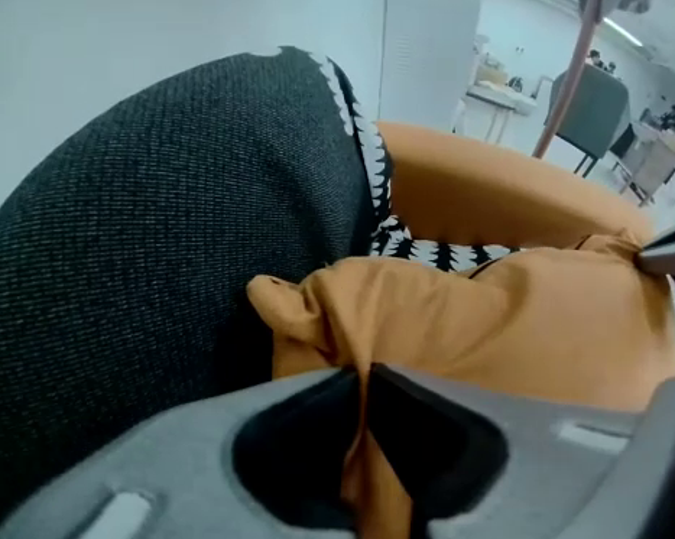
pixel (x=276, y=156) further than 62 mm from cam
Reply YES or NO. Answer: YES
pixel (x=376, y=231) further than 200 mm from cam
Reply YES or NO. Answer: YES
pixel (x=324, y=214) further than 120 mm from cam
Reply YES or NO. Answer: YES
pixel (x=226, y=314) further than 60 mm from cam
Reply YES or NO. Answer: YES
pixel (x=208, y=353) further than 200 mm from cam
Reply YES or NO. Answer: NO
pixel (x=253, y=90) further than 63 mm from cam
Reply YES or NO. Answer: YES
